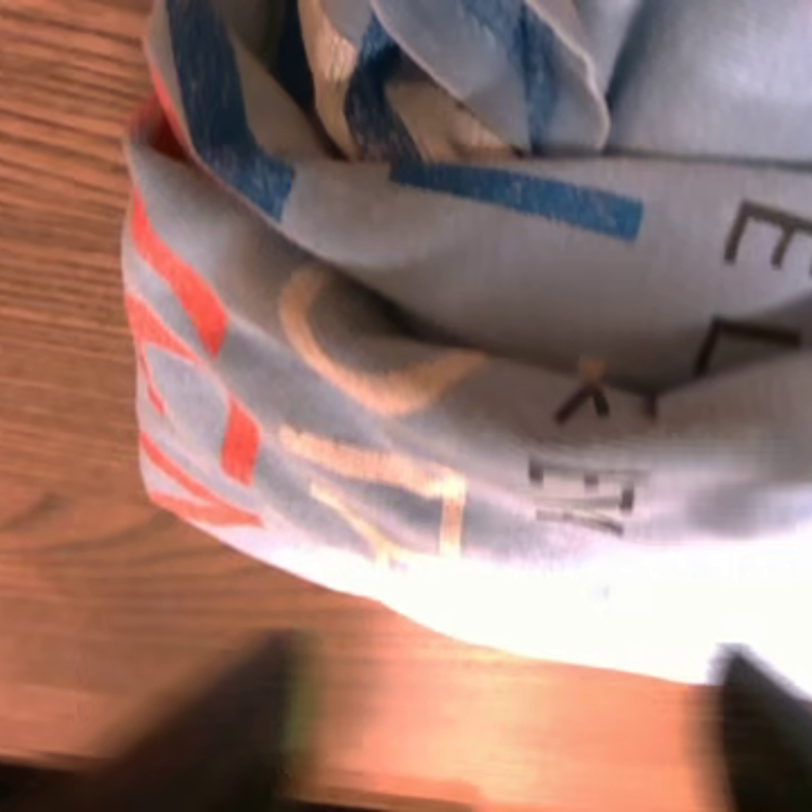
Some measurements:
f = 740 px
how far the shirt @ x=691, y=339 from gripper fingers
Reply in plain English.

The gap between the jaw tips and the shirt @ x=691, y=339 is about 2.0 in.

